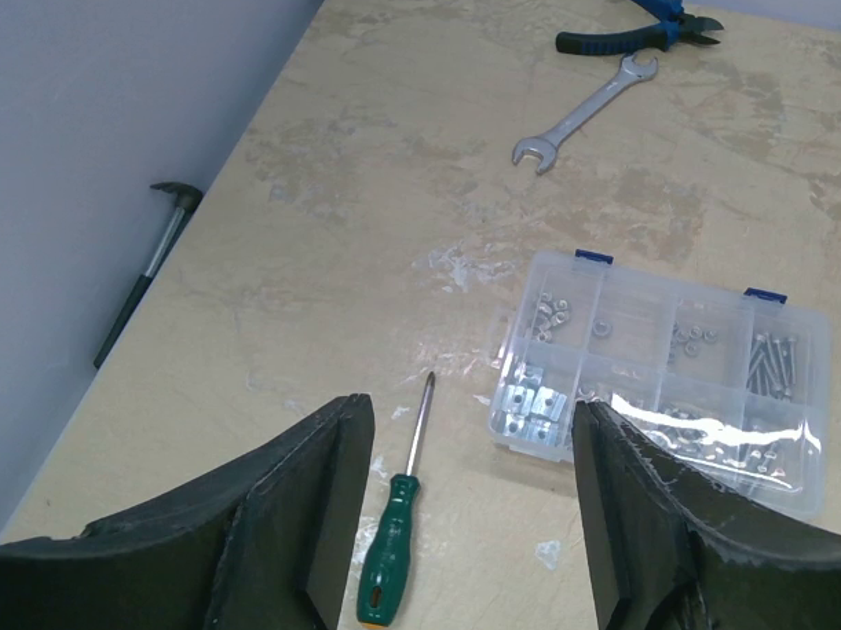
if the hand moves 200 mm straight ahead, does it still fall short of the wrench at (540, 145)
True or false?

true

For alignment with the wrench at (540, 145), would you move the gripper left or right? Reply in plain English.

To line up with the wrench at (540, 145), the gripper must shift right.

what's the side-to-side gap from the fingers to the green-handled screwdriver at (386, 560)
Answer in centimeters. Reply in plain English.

In the left-right direction, the green-handled screwdriver at (386, 560) is displaced from the claw by 6.0 cm left.

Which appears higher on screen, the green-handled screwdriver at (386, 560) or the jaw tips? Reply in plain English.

In the shot, the jaw tips appear higher than the green-handled screwdriver at (386, 560).

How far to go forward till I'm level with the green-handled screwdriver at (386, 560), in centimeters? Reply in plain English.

Projected onto the approach axis, the distance from the fingertips to the green-handled screwdriver at (386, 560) comes to 4.1 cm.

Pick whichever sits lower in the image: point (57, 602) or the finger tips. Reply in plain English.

In the image, point (57, 602) appears lower than the finger tips.

